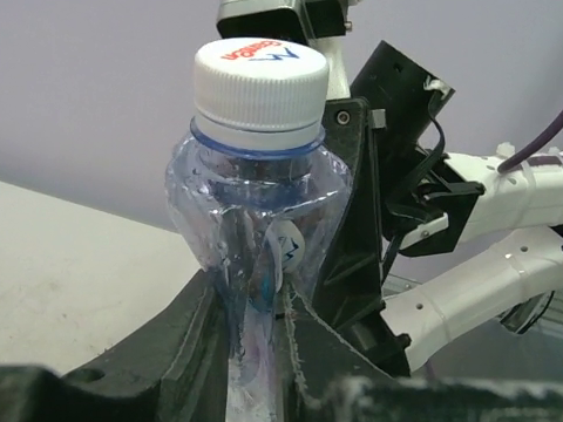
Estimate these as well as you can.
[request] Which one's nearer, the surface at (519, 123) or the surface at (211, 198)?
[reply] the surface at (211, 198)
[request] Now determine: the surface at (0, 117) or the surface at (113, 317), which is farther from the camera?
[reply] the surface at (0, 117)
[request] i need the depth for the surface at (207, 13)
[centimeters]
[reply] 68.3cm
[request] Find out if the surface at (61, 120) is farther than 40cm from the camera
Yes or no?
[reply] yes
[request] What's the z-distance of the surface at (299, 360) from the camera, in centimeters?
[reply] 8.1cm
